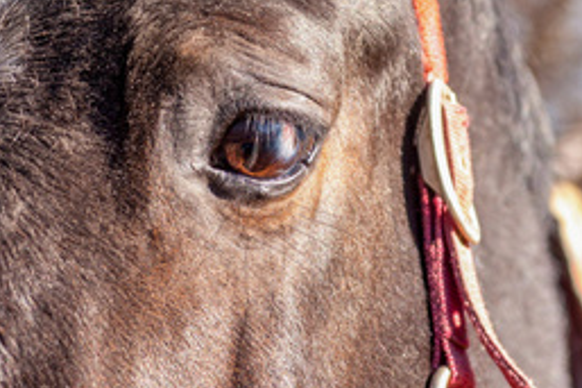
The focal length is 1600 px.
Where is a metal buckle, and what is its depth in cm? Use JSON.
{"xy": [442, 159], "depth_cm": 59.2}
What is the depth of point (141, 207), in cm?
52.2
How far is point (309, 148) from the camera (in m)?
0.55
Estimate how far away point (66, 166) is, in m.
0.52
